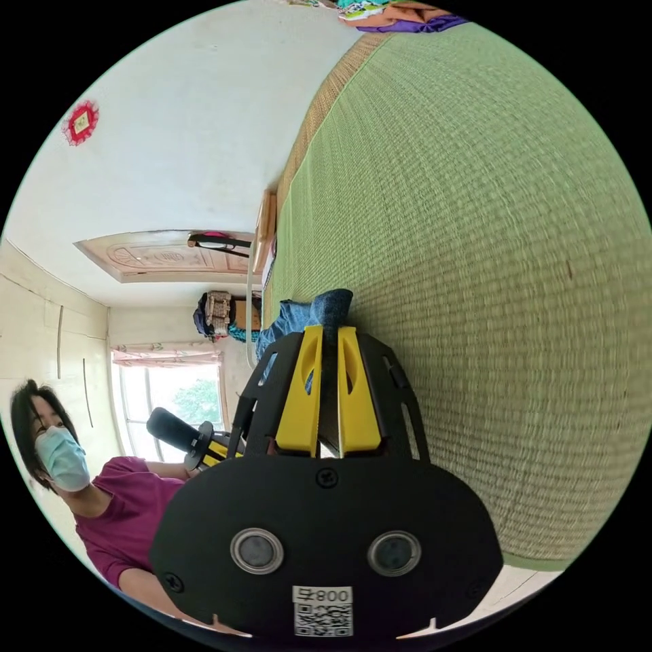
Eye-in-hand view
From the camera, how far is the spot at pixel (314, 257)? 0.42 m
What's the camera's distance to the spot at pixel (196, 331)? 2.97 m
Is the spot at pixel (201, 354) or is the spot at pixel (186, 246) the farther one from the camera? The spot at pixel (201, 354)
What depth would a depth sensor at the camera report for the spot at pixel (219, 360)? 3.07 m
